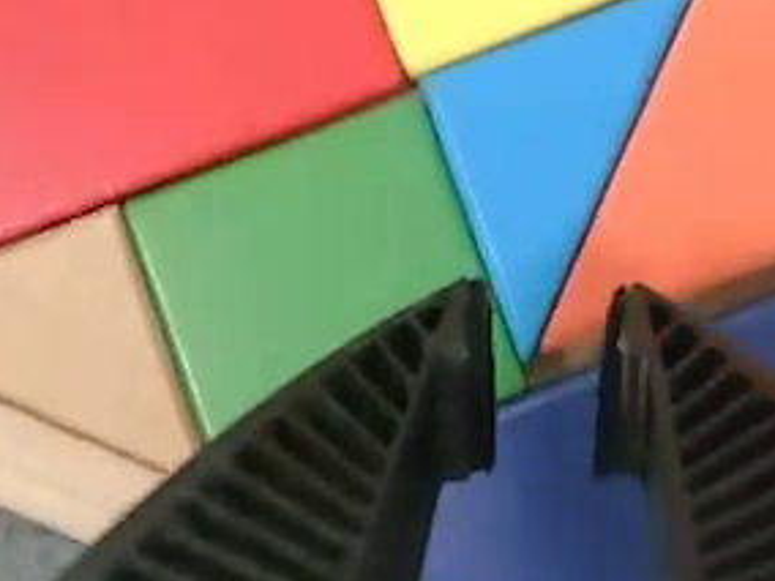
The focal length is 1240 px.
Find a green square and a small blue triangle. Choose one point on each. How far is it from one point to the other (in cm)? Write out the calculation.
Green square: at (285, 249), depth ≈ 14.3 cm
Small blue triangle: at (536, 115), depth ≈ 14.5 cm
Difference across the image ≈ 3.3 cm
Depth difference = 14.5 − 14.3 = 0.2 cm
Straight-line distance = √(difference across the image² + depth difference²) = √(3.3² + 0.2²) = 3.3 cm
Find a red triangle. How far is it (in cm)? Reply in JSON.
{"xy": [170, 17], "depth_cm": 14.6}
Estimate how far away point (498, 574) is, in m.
0.14
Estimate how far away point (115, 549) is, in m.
0.09
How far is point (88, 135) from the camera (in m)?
0.14
